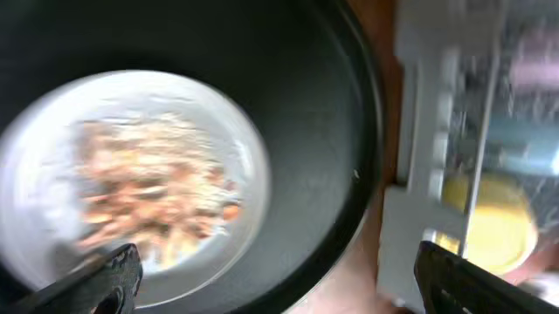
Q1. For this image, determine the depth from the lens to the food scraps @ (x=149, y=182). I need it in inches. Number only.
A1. 8.6

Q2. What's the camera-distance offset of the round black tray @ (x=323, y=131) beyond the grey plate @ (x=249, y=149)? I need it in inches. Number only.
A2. 1.6

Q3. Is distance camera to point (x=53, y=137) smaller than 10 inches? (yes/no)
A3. yes

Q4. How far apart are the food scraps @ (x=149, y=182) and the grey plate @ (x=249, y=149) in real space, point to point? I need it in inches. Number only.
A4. 3.4

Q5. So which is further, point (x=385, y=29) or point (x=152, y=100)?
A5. point (x=385, y=29)

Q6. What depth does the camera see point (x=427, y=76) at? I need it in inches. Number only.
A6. 11.7

